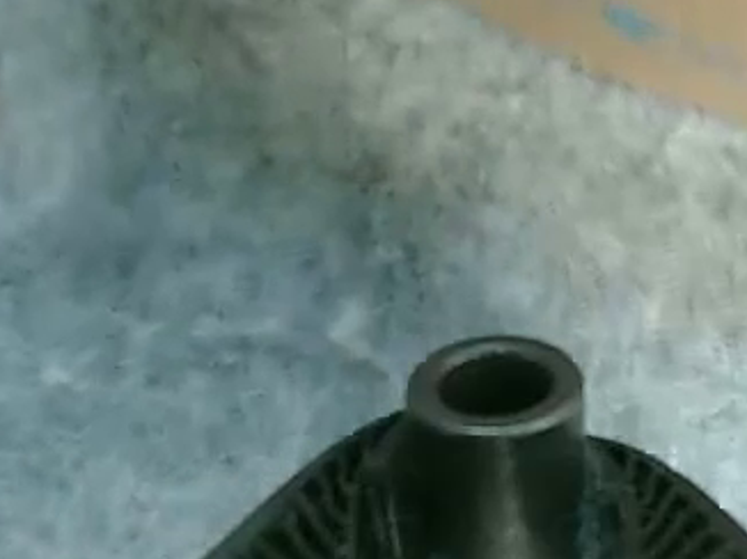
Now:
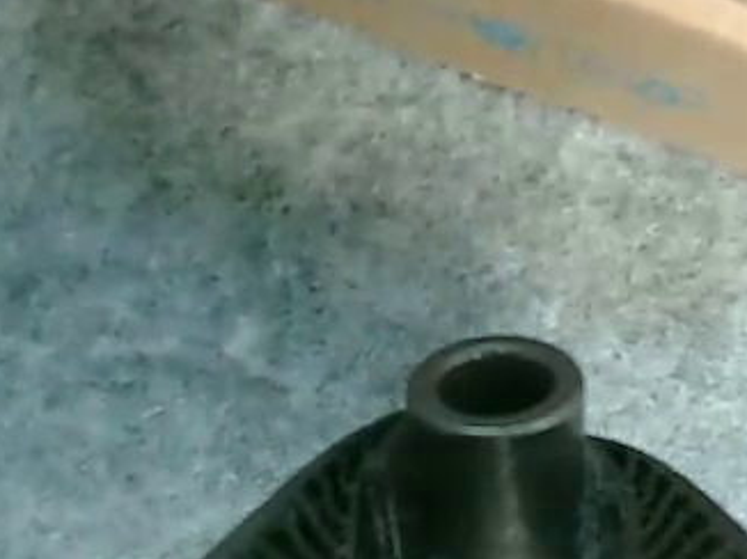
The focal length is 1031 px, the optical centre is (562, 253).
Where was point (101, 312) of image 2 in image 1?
[207, 290]
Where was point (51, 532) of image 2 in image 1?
[150, 510]
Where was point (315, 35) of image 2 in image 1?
[425, 16]
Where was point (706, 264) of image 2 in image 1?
out of view
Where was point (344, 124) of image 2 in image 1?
[452, 109]
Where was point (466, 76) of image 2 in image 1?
[575, 64]
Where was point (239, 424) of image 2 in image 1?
[338, 409]
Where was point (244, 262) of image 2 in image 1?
[348, 244]
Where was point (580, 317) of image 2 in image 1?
[683, 315]
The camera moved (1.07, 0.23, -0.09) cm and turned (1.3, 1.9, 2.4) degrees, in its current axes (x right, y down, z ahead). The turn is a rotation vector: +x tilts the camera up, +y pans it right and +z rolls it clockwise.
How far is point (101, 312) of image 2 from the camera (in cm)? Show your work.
Match in image 1: (207, 290)
Lens distortion: small
Corrected for the turn = (207, 290) rotated by (-1.3, -1.9, -2.4) degrees = (170, 330)
Disparity in x = 170 - 101 = 69 px
Pixels from centre = 170 - 562 = -392 px
Depth = (focal length · move right - pixels from centre · move ahead) / disparity = (1031 · 1.07 - (-392) · (-0.09)) / 69 = (1103.17 - 35.28) / 69 = 1067.89 / 69 = 15.5 cm
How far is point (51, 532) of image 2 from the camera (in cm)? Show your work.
Match in image 1: (150, 510)
Lens distortion: small
Corrected for the turn = (150, 510) rotated by (-1.3, -1.9, -2.4) degrees = (119, 557)
Disparity in x = 119 - 51 = 68 px
Pixels from centre = 119 - 562 = -443 px
Depth = (focal length · move right - pixels from centre · move ahead) / disparity = (1031 · 1.07 - (-443) · (-0.09)) / 68 = (1103.17 - 39.87) / 68 = 1063.3 / 68 = 15.6 cm
